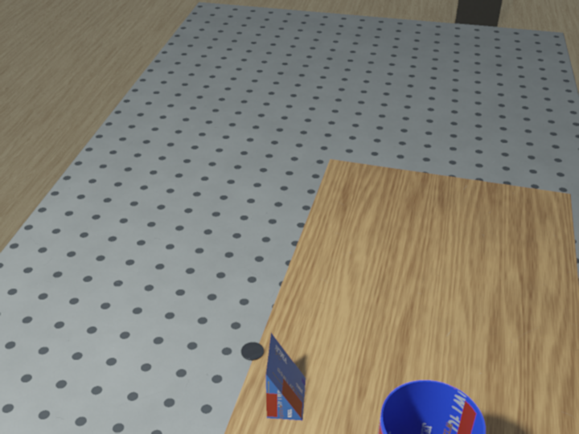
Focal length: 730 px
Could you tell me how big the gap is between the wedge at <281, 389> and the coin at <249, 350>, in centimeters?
2.2 cm

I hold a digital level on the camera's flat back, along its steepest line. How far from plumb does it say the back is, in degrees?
38°

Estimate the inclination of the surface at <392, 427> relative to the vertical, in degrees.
1°

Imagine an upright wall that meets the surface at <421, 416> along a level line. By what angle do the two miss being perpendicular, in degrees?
89°

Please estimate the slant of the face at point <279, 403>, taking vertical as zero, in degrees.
0°

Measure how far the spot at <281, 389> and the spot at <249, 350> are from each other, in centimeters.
8.1 cm

